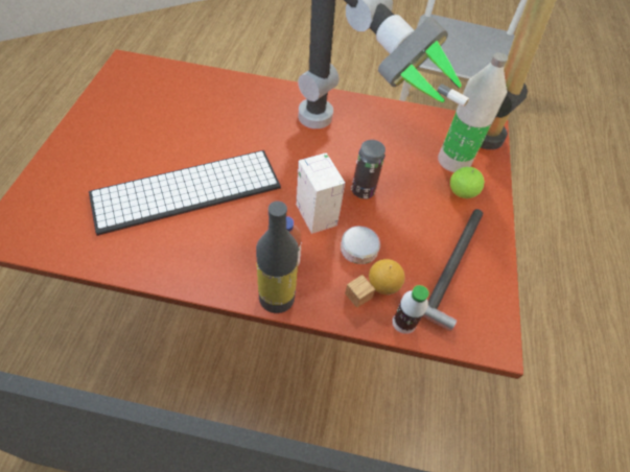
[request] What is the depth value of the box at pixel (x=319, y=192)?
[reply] 970 millimetres
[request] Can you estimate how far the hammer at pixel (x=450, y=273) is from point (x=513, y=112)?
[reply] 1870 millimetres
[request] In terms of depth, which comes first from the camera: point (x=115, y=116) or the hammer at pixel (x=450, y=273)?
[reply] the hammer at pixel (x=450, y=273)
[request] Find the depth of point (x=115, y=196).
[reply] 1086 millimetres
